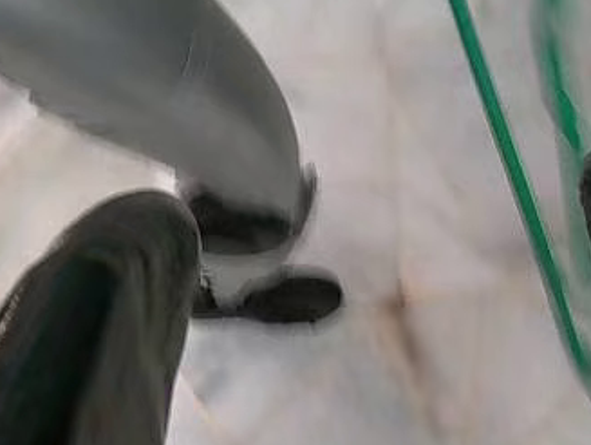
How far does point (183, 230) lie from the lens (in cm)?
10.2

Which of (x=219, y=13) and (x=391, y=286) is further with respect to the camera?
(x=391, y=286)

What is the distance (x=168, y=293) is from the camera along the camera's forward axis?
0.09m

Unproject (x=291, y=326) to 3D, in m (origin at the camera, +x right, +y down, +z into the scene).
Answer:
(-0.004, 0.118, 0.826)

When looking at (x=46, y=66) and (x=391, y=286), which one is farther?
(x=391, y=286)

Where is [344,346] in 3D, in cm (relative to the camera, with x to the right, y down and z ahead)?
(5.5, 14.0, 82.2)

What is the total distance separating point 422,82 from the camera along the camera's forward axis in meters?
0.95

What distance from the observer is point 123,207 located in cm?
9.4

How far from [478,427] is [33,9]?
2.131 feet

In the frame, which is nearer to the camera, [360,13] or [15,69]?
[15,69]

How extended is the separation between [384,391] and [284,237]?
333mm

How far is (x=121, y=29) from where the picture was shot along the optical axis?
305 mm

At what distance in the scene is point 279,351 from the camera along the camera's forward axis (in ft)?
2.73

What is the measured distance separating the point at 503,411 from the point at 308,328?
0.23 meters

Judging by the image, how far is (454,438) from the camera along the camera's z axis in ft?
2.53

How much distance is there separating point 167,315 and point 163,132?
0.28m

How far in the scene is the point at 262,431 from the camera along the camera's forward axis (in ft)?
2.62
